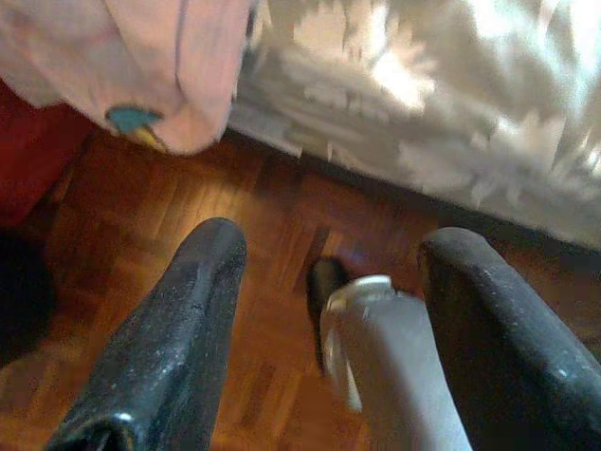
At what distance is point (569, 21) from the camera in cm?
22.2

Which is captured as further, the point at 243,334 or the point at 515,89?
the point at 243,334

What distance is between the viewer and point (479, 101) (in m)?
0.249

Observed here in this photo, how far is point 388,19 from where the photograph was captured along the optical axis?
23.4 cm

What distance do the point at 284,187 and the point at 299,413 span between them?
1.328ft

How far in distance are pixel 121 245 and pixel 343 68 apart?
1.804 ft

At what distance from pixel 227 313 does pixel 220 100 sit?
0.223 metres

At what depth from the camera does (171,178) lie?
2.148 feet

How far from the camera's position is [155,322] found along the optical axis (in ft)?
0.200

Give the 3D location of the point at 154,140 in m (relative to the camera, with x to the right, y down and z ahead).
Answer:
(-0.144, -0.084, 0.378)

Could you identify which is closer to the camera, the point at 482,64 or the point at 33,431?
the point at 482,64

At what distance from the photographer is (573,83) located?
0.767ft

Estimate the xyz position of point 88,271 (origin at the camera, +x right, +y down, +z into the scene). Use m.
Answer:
(-0.370, 0.080, 0.668)

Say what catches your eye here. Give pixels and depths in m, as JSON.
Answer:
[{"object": "wooden floor", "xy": [140, 230], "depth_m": 0.662}]

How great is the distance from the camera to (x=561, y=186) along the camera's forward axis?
29.0 centimetres

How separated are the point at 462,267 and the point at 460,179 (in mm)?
303

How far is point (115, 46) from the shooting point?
24.4 cm

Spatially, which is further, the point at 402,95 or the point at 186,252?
the point at 402,95
